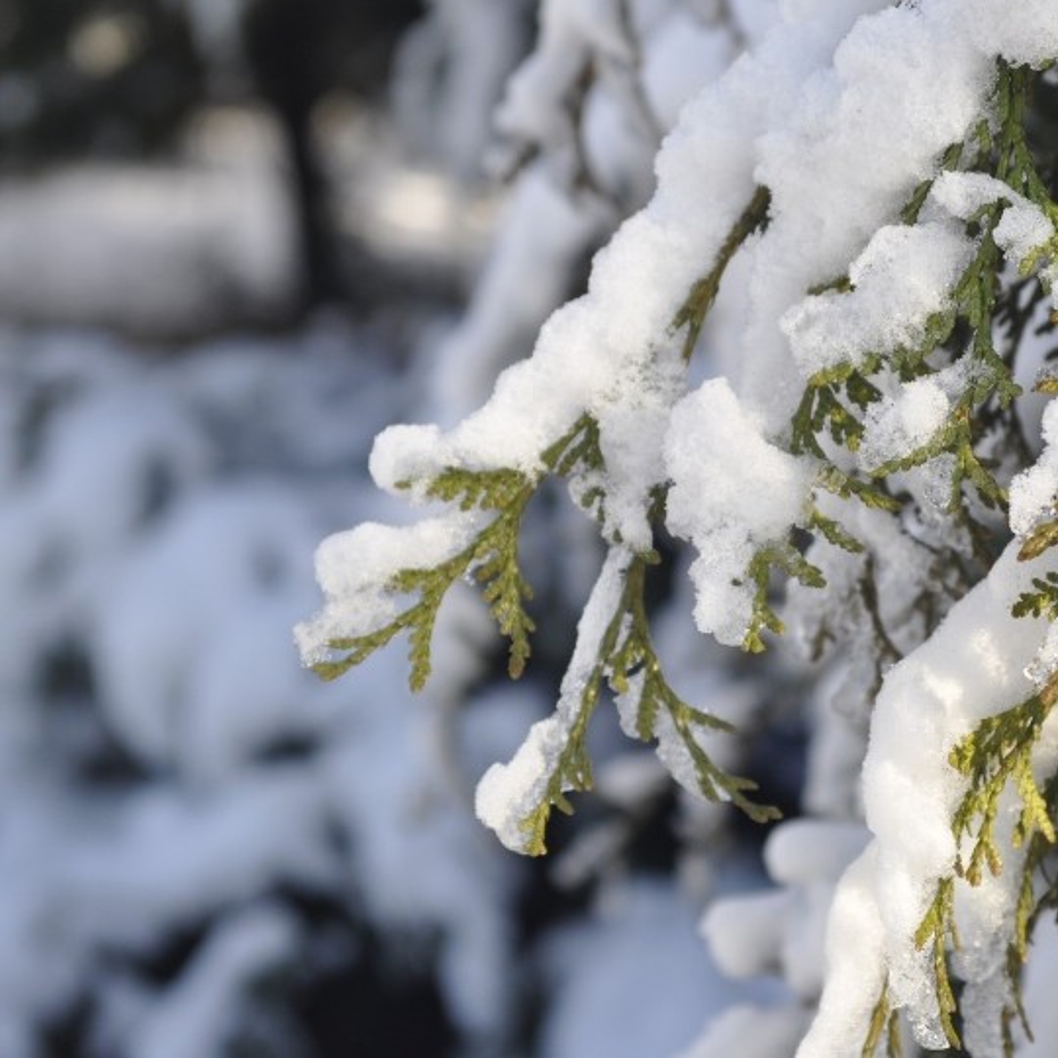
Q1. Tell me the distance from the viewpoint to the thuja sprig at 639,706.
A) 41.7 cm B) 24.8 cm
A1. A

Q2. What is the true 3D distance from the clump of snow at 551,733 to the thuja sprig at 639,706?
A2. 1.7 cm.

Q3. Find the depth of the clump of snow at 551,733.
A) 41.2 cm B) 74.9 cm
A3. A

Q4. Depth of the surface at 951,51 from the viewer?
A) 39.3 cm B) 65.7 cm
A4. A

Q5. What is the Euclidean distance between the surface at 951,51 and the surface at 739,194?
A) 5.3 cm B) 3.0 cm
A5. A

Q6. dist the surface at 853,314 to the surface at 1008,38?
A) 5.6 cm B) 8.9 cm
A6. A

